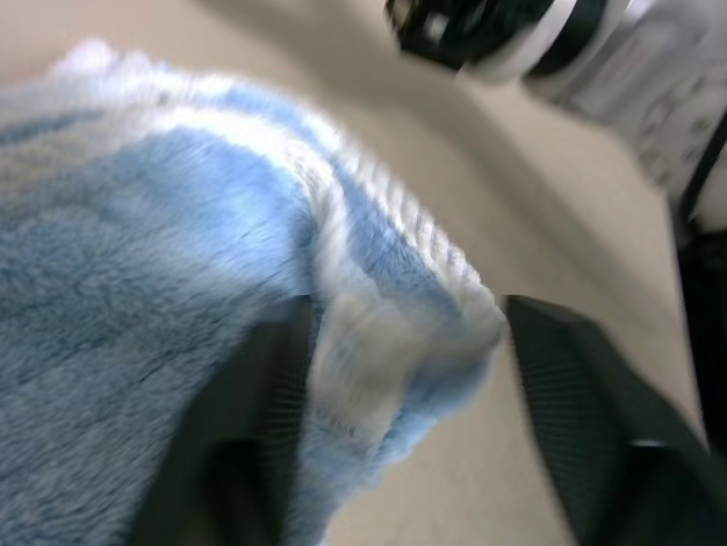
### Distance from camera to the towel at pixel (166, 294): does it exceed 0.2 m? Reply YES or NO.
NO

### Distance from camera to the surface at (388, 403): does it exceed 0.076 m? Reply YES or NO.
YES

### Distance from camera to the surface at (246, 246): does it exceed 0.07 m? Reply YES or NO.
YES

### Distance from camera to the surface at (454, 302): does it exceed 0.2 m? Reply YES or NO.
NO

### Distance from camera to the surface at (215, 260): does it exceed 0.057 m? Reply YES or NO.
YES

### Distance from camera to the surface at (259, 394): does it exceed 0.04 m? Reply YES or NO.
YES

